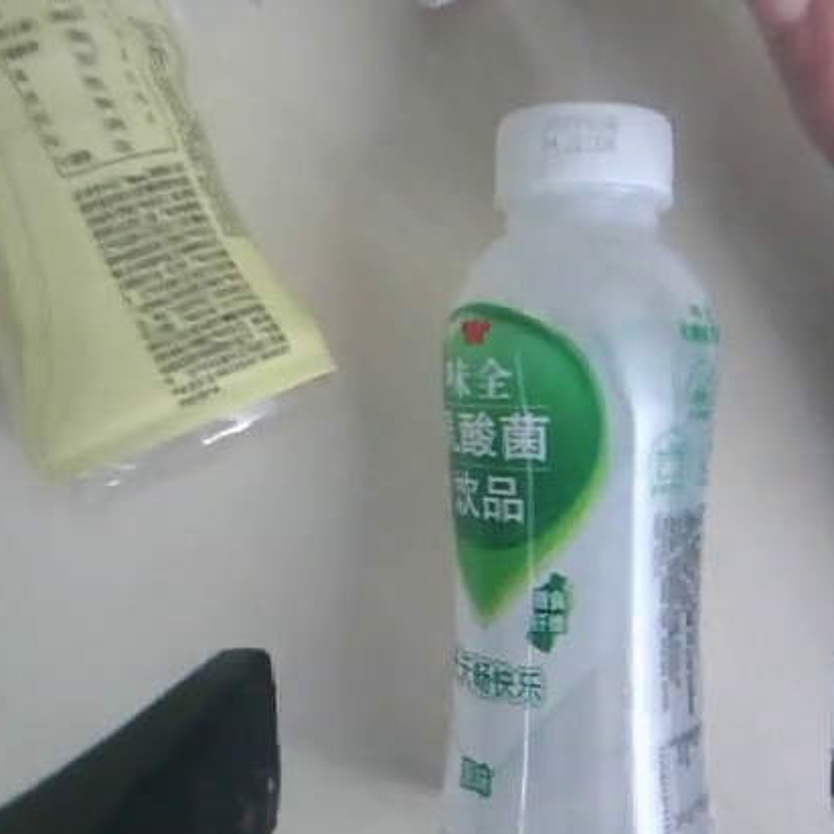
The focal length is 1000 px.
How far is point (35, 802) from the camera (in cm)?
8.2
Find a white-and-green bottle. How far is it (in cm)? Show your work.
Location: (557, 527)
Edge pixels: (451, 515), (702, 516)
Size in pixels = √((702 − 451)² + (516 − 515)²) = 251 px
Real size ≈ 5.5 cm
Distance = focal length × real size ÷ size in pixels = 1000 × 5.5 ÷ 251 = 21.9 cm
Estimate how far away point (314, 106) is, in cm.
25.2
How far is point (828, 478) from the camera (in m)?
0.28
